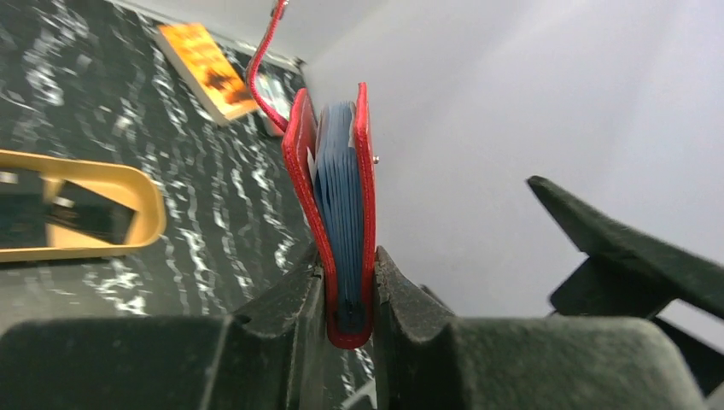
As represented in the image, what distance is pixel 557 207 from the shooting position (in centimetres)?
19.9

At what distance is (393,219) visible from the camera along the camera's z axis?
82.4 centimetres

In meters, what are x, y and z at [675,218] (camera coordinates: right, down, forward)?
(0.492, 0.015, 0.559)

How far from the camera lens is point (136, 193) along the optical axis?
0.464 m

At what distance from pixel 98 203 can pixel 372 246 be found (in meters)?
0.443

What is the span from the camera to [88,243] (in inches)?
16.10

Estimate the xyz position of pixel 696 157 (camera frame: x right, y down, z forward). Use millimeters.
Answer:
(509, -76, 544)

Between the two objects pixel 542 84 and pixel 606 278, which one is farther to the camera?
pixel 542 84

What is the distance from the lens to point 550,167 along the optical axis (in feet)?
2.137

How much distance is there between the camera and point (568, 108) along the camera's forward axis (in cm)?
63.3

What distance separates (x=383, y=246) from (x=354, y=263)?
0.729 metres

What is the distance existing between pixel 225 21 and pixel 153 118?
0.297 m

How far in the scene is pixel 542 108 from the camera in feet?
2.150

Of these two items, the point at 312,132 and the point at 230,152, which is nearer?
the point at 312,132

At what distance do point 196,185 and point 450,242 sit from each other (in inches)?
19.20

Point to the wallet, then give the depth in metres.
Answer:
(341, 171), 0.107 metres

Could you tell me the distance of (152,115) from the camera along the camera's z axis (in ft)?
1.775

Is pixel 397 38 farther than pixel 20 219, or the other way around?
pixel 397 38
